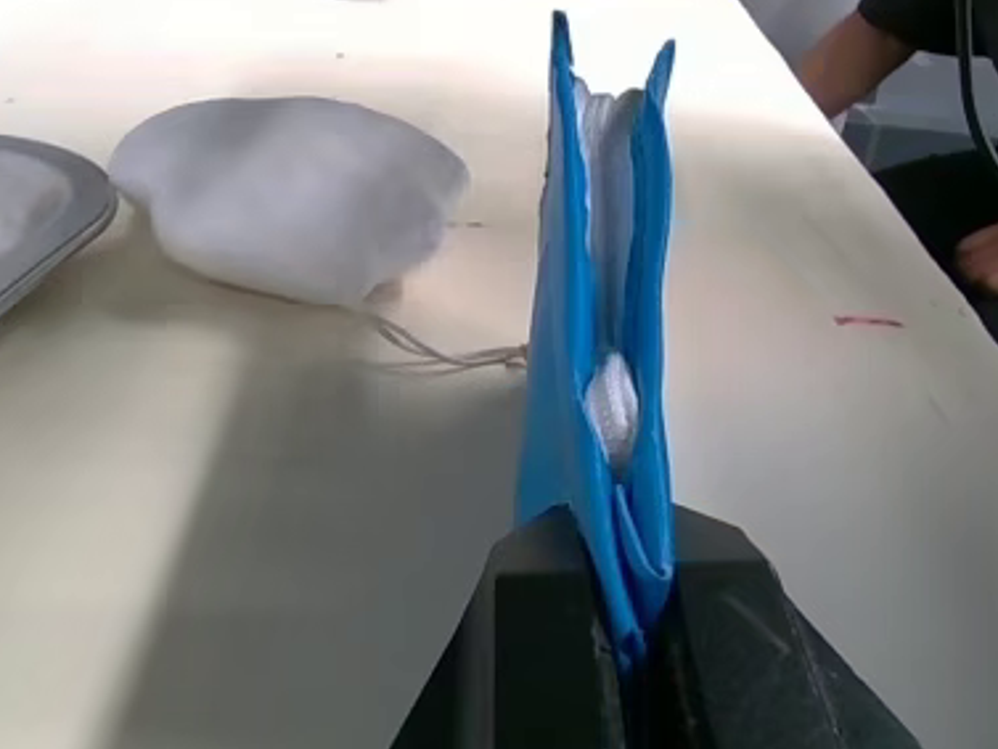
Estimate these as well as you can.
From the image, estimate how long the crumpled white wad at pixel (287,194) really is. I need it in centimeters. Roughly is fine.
Around 9 cm.

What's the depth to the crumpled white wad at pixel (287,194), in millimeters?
Around 268 mm.

